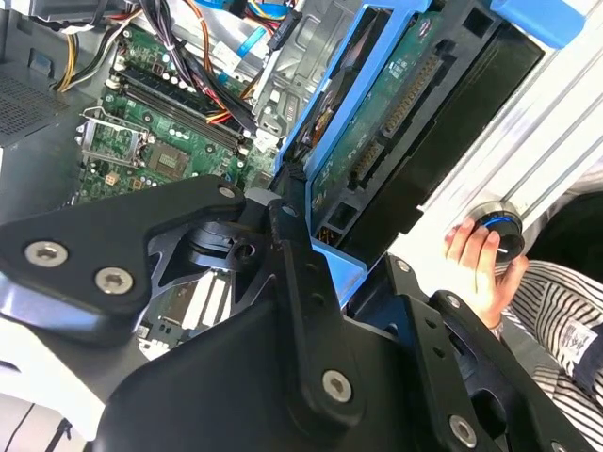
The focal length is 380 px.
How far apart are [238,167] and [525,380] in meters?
0.386

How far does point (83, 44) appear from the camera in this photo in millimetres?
383

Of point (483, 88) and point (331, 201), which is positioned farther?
point (331, 201)

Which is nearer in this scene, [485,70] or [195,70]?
[485,70]

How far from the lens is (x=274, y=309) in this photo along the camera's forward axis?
0.081 m

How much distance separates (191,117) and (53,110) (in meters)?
0.130

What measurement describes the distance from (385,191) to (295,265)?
0.149 ft

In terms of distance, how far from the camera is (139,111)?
1.346ft

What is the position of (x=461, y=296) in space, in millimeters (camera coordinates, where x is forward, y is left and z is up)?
(475, -206, -92)

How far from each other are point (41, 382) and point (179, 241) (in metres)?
0.046

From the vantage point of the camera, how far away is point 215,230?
10.2 cm

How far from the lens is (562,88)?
404 millimetres

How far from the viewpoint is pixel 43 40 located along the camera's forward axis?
383 mm

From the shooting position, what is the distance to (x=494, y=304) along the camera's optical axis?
1.566 ft

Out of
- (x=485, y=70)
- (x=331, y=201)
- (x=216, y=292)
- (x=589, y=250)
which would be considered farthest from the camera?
(x=589, y=250)

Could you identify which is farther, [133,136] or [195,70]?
[133,136]

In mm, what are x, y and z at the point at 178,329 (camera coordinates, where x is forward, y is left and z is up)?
(419, 136, -118)

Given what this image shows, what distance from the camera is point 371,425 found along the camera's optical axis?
0.066 m

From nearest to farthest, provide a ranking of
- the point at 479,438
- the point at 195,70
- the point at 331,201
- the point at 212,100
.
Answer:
the point at 479,438, the point at 331,201, the point at 195,70, the point at 212,100

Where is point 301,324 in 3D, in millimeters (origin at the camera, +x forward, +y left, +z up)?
(71, 0, -19)

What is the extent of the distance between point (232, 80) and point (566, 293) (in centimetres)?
69.3

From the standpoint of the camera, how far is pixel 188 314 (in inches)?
17.90
